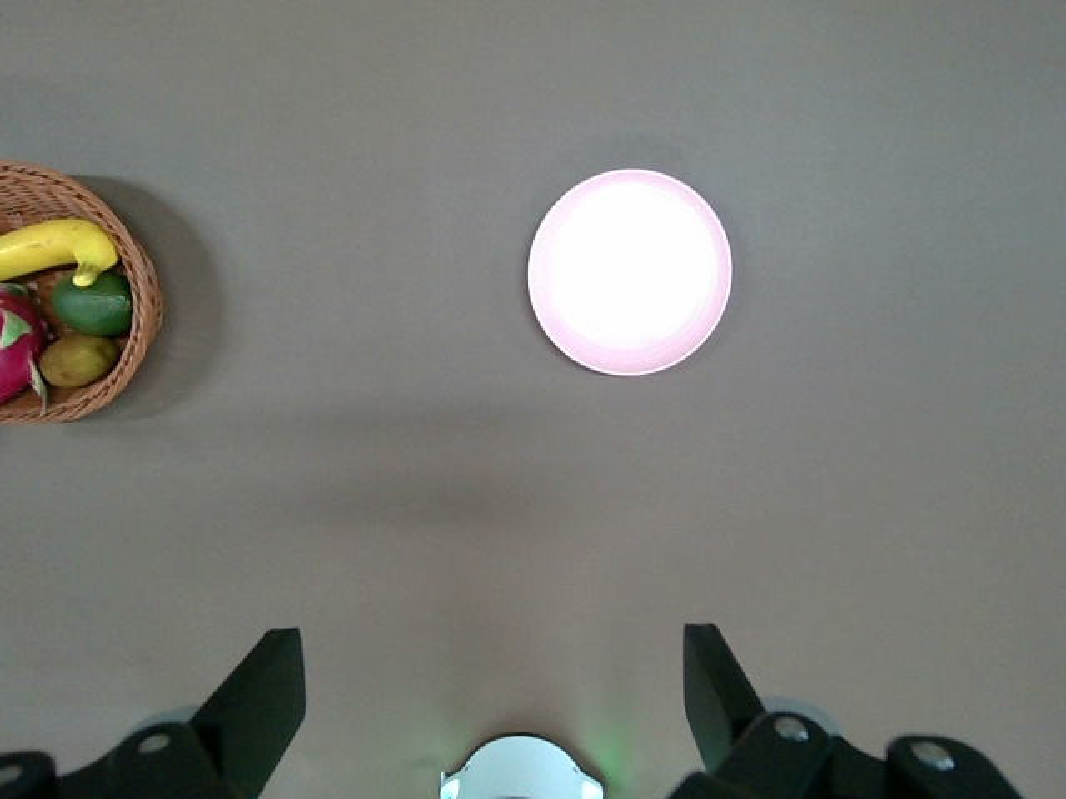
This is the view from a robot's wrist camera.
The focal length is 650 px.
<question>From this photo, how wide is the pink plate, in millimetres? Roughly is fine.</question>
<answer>197 mm</answer>
